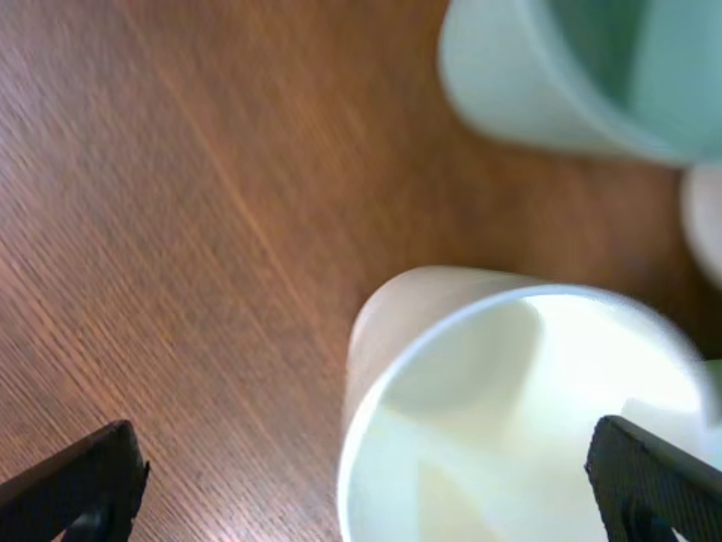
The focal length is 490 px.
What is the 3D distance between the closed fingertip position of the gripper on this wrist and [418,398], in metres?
0.082

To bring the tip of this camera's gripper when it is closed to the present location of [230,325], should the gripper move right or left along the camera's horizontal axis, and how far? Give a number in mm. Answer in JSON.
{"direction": "left", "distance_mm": 45}

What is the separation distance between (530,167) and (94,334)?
0.158m

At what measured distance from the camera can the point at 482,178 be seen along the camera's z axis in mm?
166

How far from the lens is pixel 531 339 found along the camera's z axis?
0.160 metres

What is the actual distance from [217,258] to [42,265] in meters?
0.055

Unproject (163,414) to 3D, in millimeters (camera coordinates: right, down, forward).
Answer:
(-68, 50, 170)

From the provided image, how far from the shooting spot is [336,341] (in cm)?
17.2

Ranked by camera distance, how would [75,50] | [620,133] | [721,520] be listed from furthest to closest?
[75,50], [620,133], [721,520]

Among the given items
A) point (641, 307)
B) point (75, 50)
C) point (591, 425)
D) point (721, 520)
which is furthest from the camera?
point (641, 307)

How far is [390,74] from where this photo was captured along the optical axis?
6.21 inches

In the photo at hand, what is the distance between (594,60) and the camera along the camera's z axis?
0.531ft

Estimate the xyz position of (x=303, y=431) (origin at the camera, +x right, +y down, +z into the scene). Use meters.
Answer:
(-0.021, 0.058, 0.176)

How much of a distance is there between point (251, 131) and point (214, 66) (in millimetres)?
22

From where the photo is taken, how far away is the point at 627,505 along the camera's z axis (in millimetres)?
82

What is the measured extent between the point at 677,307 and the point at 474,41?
12.9 centimetres

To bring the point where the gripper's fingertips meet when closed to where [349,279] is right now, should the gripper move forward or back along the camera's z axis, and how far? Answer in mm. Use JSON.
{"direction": "forward", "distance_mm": 73}

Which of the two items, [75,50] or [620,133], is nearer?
[620,133]

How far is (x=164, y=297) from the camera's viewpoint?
0.535 feet

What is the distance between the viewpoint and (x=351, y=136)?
16.0cm

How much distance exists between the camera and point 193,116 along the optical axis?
0.154m

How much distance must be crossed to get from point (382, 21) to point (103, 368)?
0.146 metres

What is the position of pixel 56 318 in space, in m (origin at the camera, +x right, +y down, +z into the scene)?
(-0.100, 0.016, 0.161)

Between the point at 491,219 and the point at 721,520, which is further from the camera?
the point at 491,219

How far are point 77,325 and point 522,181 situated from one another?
15.7 centimetres

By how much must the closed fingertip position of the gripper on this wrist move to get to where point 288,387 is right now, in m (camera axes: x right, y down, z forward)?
(-0.027, 0.007, 0.077)

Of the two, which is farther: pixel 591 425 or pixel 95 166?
pixel 95 166
